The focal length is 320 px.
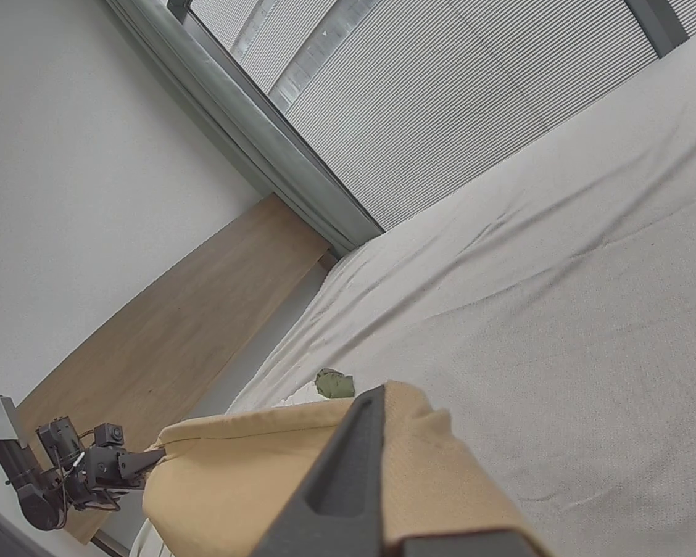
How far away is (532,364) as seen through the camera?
328 mm

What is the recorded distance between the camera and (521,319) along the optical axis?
39.1 centimetres

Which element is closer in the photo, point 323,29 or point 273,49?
point 323,29

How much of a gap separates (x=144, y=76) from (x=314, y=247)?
4.222 feet

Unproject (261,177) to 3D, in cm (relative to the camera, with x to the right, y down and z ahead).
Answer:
(-41.9, -47.0, 145.7)

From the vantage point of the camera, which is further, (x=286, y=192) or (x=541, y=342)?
(x=286, y=192)

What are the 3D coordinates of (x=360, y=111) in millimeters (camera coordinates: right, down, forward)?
(38, -685, 1203)

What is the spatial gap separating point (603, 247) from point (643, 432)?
0.848 feet

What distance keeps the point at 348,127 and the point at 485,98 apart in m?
0.591

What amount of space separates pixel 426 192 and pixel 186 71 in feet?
4.096

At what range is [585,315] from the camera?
30.7cm

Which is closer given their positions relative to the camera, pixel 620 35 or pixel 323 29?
pixel 620 35

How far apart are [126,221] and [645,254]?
1.483m

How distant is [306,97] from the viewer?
127.5cm

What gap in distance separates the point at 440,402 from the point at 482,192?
2.174 feet

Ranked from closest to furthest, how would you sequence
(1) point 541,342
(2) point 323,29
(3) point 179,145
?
1. (1) point 541,342
2. (2) point 323,29
3. (3) point 179,145

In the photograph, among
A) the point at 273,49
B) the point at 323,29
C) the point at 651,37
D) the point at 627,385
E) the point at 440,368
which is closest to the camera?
the point at 627,385

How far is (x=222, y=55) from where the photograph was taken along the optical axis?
128.9cm

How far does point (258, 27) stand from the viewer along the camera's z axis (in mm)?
1157

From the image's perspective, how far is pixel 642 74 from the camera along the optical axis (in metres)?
0.523

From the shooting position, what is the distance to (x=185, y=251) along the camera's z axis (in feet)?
4.048

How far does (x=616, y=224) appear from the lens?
0.345m

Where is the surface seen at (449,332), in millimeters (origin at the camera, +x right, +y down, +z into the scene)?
(161, 90, 500)
